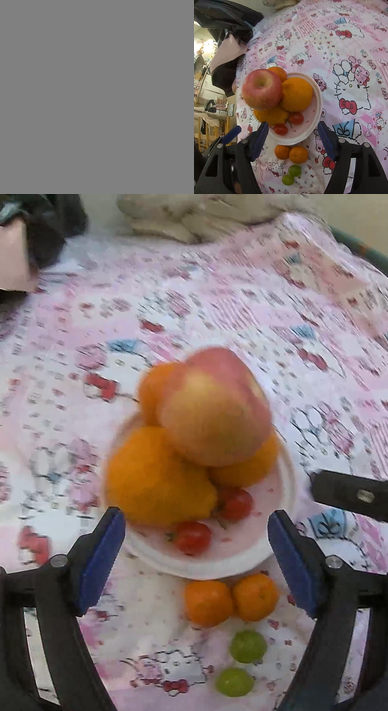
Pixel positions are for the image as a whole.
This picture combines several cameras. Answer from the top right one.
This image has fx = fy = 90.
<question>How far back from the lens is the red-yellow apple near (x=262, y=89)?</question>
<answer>151 millimeters</answer>
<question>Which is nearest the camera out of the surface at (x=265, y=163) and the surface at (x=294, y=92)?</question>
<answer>the surface at (x=294, y=92)</answer>
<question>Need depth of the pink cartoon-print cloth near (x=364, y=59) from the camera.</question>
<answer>156 millimeters</answer>
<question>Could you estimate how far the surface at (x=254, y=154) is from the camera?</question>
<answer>65 millimeters</answer>
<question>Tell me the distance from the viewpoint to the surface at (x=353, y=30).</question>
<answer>177 millimeters</answer>
